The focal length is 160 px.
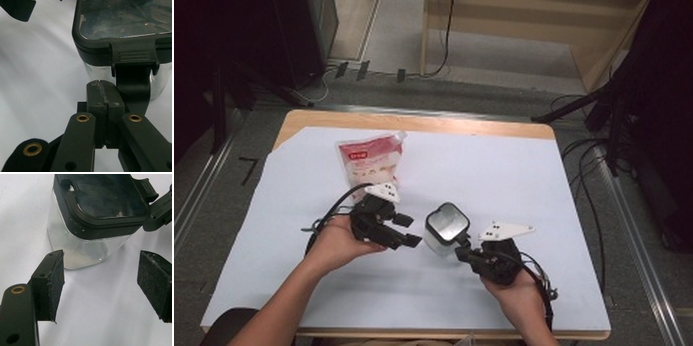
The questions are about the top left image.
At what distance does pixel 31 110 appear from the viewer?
18.1 centimetres

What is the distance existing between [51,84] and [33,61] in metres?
0.052

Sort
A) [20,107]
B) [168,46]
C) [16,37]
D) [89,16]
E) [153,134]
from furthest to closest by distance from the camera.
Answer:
[16,37] > [20,107] > [89,16] > [168,46] > [153,134]

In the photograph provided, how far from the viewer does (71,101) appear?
175 mm

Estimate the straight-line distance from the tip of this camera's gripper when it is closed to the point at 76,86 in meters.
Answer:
0.073

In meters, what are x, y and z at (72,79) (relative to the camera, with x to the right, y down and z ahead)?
(-0.017, -0.007, 0.188)

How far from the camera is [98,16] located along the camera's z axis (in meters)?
0.116

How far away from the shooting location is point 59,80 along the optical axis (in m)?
0.192

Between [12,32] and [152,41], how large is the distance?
236 mm

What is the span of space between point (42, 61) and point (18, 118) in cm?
8.1

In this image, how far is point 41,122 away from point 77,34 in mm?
106

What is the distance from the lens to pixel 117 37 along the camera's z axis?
10.3 centimetres

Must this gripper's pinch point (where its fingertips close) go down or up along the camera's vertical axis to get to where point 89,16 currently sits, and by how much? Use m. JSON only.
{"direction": "up", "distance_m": 0.060}

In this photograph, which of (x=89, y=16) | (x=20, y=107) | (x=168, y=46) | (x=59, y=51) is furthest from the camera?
(x=59, y=51)

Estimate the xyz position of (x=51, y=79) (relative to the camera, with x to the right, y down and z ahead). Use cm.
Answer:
(-4.3, -0.8, 19.6)

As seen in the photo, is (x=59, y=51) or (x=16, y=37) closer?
(x=59, y=51)

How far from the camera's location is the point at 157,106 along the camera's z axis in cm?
15.2

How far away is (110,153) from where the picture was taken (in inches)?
5.55

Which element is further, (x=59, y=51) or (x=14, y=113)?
(x=59, y=51)

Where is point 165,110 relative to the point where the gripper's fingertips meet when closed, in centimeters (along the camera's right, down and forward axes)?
(6.6, 1.7, 3.6)

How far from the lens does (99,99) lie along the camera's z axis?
0.081 meters

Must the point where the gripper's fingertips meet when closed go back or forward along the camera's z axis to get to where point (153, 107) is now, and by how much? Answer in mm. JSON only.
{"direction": "forward", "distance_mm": 40}

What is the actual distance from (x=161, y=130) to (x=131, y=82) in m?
0.083

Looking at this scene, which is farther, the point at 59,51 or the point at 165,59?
the point at 59,51

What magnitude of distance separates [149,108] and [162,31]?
0.080 meters

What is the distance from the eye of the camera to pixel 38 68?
20.8 centimetres

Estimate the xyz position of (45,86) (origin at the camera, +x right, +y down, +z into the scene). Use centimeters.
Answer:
(-5.0, 0.0, 19.2)
